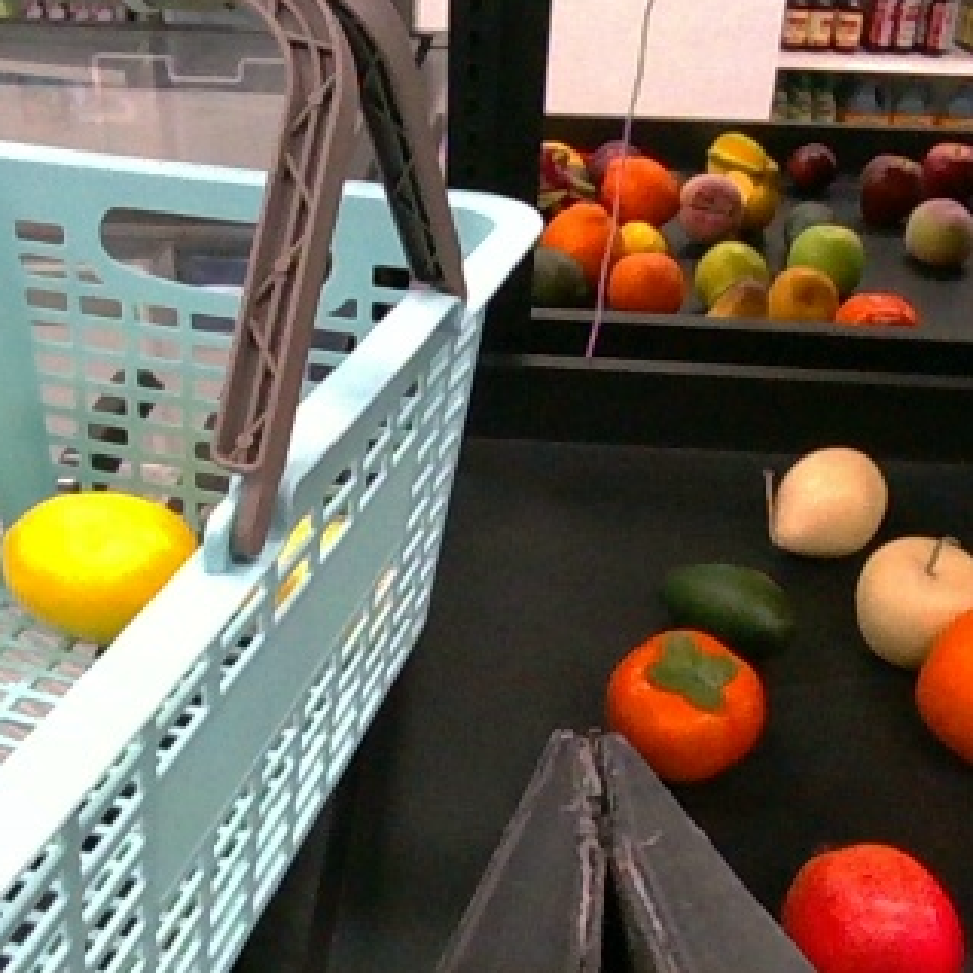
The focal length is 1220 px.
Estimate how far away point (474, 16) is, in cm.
88.7
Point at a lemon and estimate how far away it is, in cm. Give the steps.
Pixel: (99, 559)
Edge pixels: (31, 613), (146, 498)
Span in the image = √((146 - 31)² + (613 - 498)²) = 163 px
Real span ≈ 6.5 cm
Depth = focal length · real span / span in the image = 1220 · 6.5 / 163 = 48.7 cm
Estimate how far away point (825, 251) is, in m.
1.336
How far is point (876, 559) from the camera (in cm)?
79.3
